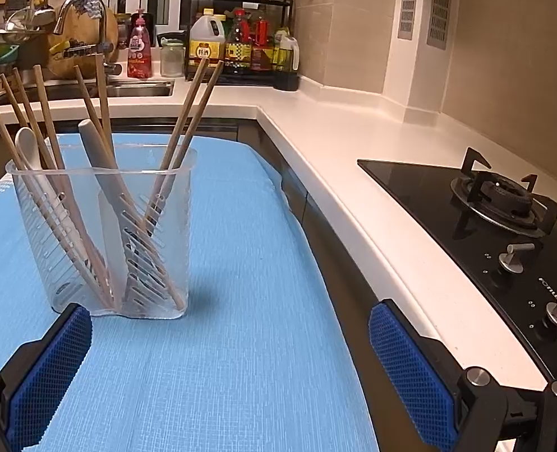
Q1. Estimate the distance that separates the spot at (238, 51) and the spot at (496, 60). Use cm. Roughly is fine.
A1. 87 centimetres

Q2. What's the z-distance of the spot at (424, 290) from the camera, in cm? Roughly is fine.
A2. 31 centimetres

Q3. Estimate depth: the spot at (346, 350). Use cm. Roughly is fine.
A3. 31 centimetres

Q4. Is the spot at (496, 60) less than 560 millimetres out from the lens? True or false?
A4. false

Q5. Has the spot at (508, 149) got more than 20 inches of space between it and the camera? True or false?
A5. true

